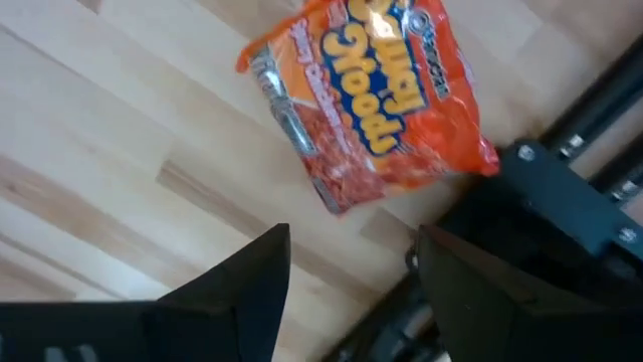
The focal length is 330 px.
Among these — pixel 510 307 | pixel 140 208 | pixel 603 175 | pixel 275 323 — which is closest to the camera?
pixel 510 307

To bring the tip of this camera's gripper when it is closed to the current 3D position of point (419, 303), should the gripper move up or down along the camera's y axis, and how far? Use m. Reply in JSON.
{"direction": "down", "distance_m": 0.083}

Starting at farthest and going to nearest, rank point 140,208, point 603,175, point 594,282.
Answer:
point 140,208 > point 603,175 > point 594,282

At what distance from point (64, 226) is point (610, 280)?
1.230ft

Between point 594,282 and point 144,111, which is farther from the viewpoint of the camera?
point 144,111

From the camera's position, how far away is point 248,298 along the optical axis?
65 mm

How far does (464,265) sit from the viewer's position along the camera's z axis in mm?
76

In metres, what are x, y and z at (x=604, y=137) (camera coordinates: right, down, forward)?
(0.188, -0.031, 0.218)

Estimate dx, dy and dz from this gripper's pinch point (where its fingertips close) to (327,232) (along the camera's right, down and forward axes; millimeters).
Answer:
(-10, 23, 163)

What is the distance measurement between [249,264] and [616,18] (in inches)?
10.51

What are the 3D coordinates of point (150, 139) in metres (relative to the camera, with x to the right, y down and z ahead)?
(-0.133, -0.033, 0.246)

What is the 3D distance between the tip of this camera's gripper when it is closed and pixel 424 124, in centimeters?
9.8

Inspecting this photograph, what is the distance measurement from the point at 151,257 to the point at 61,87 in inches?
5.95

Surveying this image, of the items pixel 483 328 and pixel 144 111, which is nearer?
pixel 483 328

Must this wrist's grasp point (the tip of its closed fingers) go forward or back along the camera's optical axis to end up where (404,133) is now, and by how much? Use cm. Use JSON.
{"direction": "forward", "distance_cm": 7.4}

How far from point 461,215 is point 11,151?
0.348m

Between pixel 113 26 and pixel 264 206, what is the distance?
163 mm

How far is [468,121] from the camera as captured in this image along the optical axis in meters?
0.180

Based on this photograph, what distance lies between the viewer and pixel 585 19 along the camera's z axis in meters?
0.204

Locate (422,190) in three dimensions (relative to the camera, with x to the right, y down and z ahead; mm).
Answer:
(75, 6, 253)

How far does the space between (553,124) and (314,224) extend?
0.627 ft

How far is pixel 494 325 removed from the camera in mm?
66

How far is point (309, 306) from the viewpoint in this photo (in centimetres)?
30.4

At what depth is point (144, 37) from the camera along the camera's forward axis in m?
0.218

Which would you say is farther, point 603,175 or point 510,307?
point 603,175

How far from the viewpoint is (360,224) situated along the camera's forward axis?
0.878 feet

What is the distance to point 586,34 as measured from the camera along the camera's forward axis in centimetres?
20.7
